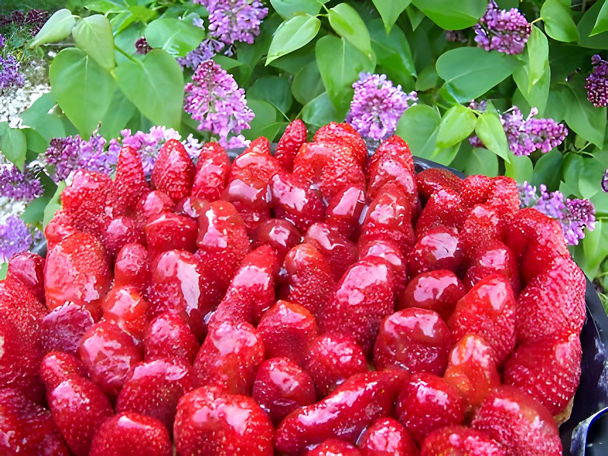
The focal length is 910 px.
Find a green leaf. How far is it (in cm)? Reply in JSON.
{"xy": [80, 88], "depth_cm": 58.2}
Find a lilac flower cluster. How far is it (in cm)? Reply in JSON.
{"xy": [217, 102], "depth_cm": 58.8}
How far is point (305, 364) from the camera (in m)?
0.438
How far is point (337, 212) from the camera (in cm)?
50.1
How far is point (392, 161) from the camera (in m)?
0.517
